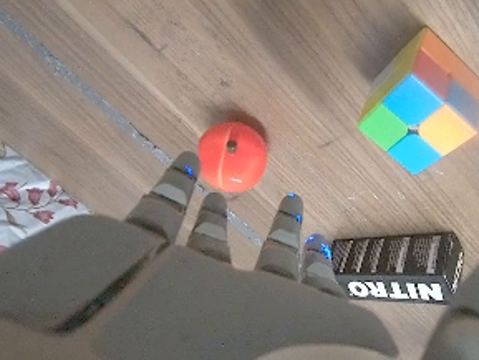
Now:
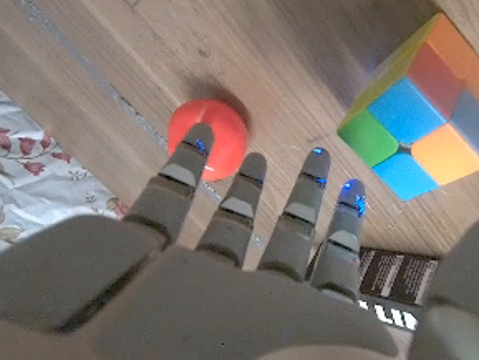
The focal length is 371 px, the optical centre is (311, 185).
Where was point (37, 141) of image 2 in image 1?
[44, 191]
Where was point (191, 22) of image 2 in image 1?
[215, 58]
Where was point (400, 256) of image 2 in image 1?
[406, 238]
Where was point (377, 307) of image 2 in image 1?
[392, 284]
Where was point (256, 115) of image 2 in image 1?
[272, 131]
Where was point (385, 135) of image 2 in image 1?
[396, 121]
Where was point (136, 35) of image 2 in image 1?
[161, 75]
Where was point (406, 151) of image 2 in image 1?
[414, 132]
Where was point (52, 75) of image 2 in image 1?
[67, 123]
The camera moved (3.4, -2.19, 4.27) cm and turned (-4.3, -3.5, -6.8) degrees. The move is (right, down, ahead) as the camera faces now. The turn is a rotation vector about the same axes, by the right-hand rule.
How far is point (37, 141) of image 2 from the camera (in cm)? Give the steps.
In image 1: (44, 191)
Lens distortion: small
Without the rotation = (44, 191) rotated by (4.3, 3.5, 6.8) degrees = (79, 134)
Disparity in x = 79 - 37 = 42 px
Pixels from centre = 79 - 311 = -232 px
Depth = (focal length · move right - pixels from centre · move ahead) / disparity = (371 · 3.4 - (-232) · 4.27) / 42 = (1261.4 - (-990.64)) / 42 = 2252.04 / 42 = 53.6 cm
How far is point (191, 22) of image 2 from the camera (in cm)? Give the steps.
In image 1: (215, 58)
Lens distortion: small, but non-square pixels can throw off triangulation
Depth ≈ 24.5 cm
